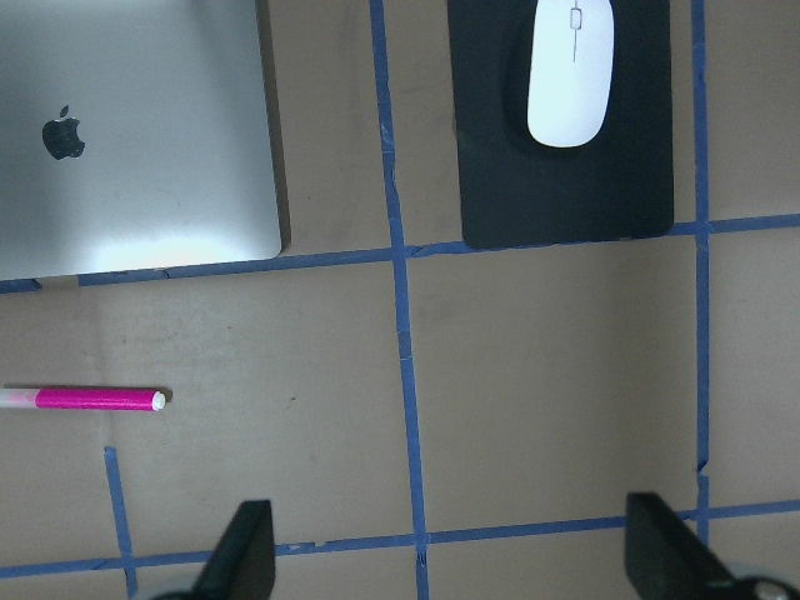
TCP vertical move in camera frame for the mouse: up
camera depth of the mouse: 41.2cm
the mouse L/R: right
